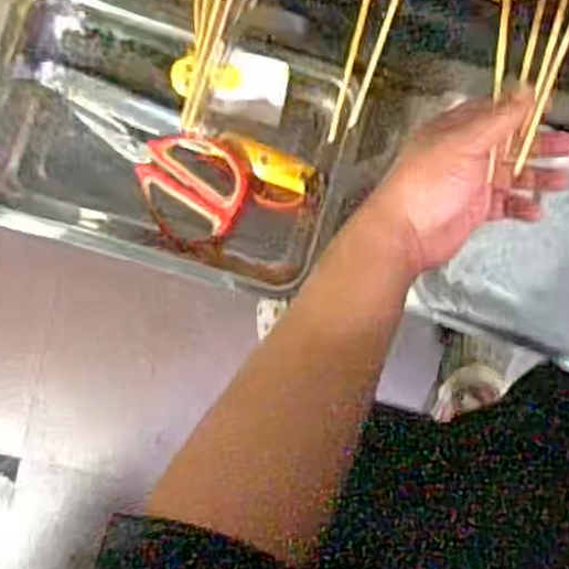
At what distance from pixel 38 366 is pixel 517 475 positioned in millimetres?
1154

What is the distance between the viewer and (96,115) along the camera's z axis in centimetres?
77.0

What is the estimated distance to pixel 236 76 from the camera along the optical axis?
0.732m

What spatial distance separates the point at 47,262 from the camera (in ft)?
5.287

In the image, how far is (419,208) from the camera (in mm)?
526

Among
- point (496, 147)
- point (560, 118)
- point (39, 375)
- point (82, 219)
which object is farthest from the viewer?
point (39, 375)

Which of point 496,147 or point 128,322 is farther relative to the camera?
point 128,322

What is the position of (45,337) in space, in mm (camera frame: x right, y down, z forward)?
(-455, 103, 1625)

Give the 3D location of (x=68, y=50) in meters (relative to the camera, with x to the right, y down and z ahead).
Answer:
(-0.192, -0.210, 0.759)

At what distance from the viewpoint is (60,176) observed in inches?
30.85

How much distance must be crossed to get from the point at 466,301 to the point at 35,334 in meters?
1.097

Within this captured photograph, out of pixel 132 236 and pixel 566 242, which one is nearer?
pixel 566 242

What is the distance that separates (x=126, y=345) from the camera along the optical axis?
1697 mm

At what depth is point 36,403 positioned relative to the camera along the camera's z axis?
1.619 metres

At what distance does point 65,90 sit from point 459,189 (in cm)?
40.5

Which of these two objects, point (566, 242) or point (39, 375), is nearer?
point (566, 242)

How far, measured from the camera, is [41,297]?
1.619 metres

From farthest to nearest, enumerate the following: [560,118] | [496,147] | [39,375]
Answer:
[39,375] > [560,118] > [496,147]

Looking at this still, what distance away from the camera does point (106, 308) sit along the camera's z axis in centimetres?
166.7

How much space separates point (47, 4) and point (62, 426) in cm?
106.6

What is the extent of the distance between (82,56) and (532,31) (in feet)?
1.347

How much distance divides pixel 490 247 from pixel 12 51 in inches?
17.79

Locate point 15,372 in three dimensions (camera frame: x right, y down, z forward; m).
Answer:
(-0.506, 0.167, 1.609)
